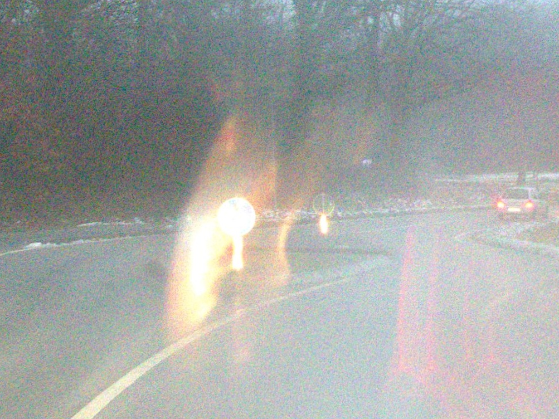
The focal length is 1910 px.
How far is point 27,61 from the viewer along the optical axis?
58757 mm

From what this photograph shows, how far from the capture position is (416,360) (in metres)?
16.9

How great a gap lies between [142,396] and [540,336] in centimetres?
543

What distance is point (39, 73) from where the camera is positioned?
59.0 meters

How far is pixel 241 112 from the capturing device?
99.2 ft

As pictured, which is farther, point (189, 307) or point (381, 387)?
point (189, 307)

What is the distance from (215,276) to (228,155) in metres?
1.91

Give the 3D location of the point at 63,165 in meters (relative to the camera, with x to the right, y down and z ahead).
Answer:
(-6.92, -1.42, 61.34)

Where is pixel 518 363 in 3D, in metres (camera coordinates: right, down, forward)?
(2.09, 1.33, 16.65)

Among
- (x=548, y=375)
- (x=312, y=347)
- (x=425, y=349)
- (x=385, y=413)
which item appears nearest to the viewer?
(x=385, y=413)

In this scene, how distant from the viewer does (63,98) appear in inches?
2542

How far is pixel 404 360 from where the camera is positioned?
56.2 ft

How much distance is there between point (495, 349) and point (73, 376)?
4546 millimetres

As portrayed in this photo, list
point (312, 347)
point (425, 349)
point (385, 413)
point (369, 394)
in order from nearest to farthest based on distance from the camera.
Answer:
point (385, 413)
point (369, 394)
point (425, 349)
point (312, 347)

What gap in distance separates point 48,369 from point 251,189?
47.0 ft

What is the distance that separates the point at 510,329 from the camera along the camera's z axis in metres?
20.4

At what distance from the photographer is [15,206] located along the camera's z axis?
54146 millimetres

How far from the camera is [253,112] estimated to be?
30232 mm

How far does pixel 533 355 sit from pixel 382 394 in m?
3.62

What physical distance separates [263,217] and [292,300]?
454cm

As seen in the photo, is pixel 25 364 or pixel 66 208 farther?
pixel 66 208

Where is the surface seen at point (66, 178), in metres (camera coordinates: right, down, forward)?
(-7.09, -1.04, 63.69)

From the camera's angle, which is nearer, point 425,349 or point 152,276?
point 425,349
